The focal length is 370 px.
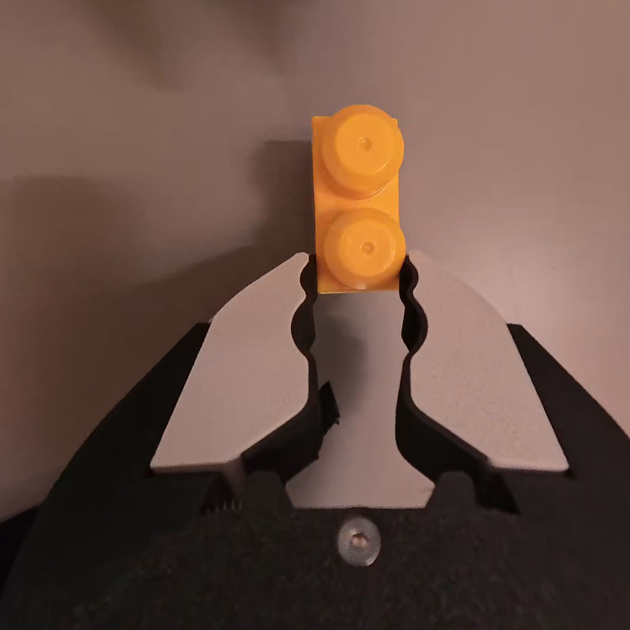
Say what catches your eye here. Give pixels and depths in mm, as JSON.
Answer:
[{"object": "block", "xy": [357, 204], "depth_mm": 123}]

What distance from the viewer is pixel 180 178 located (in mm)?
172

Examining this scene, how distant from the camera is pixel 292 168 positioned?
169mm

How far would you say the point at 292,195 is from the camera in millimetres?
171

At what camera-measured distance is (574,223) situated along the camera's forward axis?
168 mm

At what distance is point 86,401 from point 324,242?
143 millimetres

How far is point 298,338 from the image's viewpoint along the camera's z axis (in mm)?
98

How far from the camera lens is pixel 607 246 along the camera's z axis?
0.555 feet

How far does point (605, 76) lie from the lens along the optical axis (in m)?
0.156

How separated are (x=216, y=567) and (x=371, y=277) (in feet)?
0.269

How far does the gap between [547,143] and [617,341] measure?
108 millimetres

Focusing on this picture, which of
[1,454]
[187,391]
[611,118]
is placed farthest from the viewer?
[1,454]

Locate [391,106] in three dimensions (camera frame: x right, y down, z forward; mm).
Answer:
(36, -99, 163)

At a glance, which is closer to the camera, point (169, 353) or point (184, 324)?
point (169, 353)

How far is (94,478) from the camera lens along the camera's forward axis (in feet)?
0.223

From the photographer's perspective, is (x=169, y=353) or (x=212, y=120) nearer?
(x=169, y=353)

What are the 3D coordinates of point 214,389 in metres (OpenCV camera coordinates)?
(-0.020, 0.015, 0.080)

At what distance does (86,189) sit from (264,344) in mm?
138
